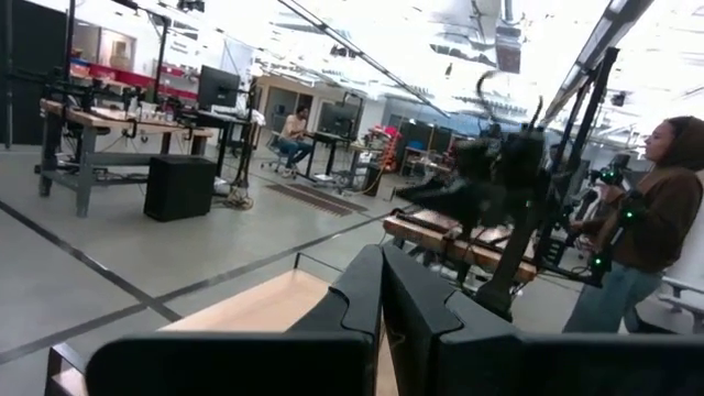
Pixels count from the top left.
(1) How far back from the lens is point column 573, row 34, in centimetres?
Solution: It's about 391.0 cm away.
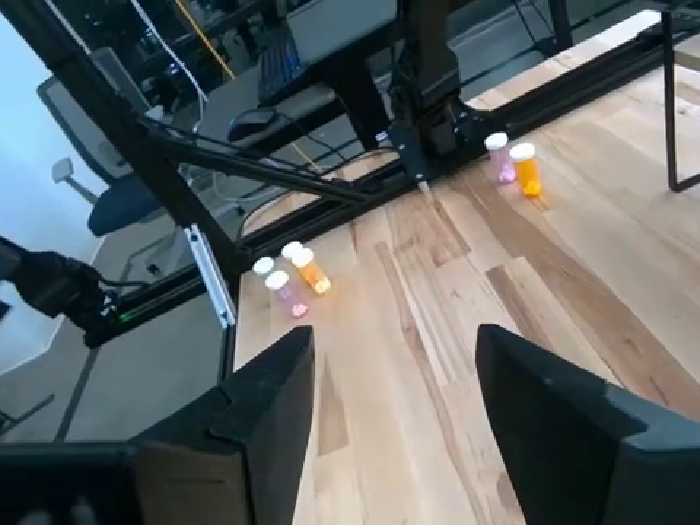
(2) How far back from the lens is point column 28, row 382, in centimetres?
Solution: It's about 272.5 cm away.
